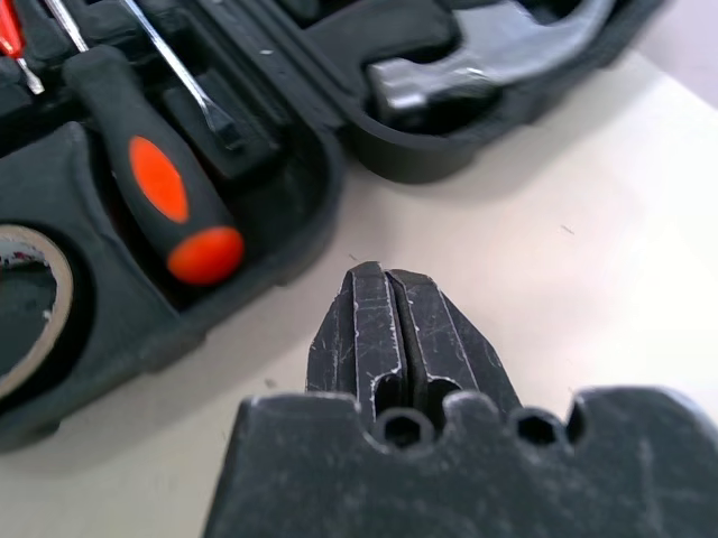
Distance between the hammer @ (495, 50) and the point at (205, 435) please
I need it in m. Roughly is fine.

approximately 0.16 meters

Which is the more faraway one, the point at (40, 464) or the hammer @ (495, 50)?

the hammer @ (495, 50)

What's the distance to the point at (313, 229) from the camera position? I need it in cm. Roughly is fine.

approximately 12 centimeters

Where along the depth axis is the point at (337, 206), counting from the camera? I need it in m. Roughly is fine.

approximately 0.13 meters

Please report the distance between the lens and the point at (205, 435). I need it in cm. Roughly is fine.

approximately 13 centimeters

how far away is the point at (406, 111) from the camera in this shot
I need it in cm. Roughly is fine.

approximately 15 centimeters

